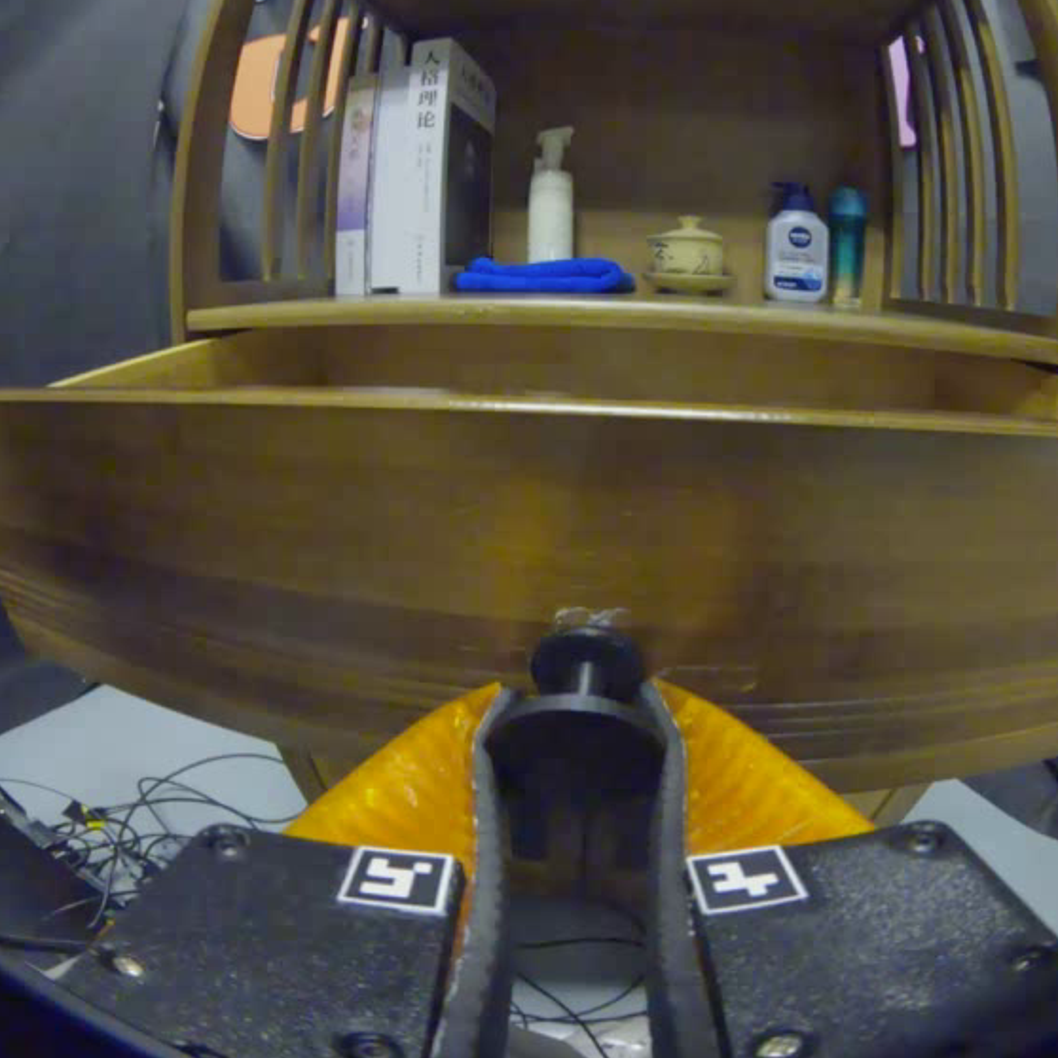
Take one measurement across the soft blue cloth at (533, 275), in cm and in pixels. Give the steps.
Real size ≈ 14.2 cm
Opposite edges: (459, 274), (630, 277)
Size in the image = √((630 − 459)² + (277 − 274)²) = 171 px
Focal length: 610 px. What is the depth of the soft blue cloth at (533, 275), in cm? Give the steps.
Distance from the camera = focal length × real size ÷ size in the image = 610 × 14.2 ÷ 171 = 50.7 cm
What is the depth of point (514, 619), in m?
0.141
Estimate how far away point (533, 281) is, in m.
0.479
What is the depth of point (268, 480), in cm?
13.3
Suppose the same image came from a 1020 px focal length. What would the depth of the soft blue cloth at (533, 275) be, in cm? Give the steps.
Distance from the camera = focal length × real size ÷ size in the image = 1020 × 14.2 ÷ 171 = 84.7 cm
